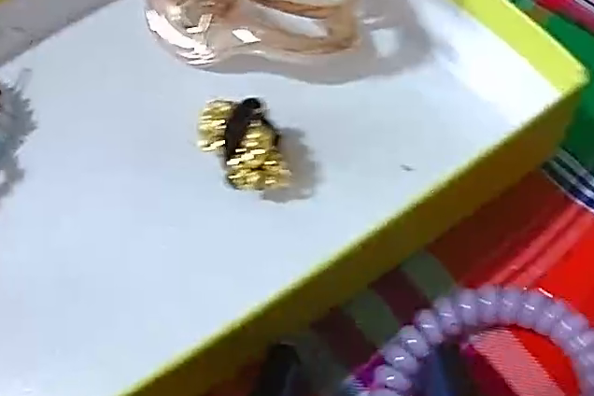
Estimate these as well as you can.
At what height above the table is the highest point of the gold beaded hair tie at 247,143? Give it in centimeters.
1.6 cm.
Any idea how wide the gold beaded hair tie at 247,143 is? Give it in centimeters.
1.7 cm.
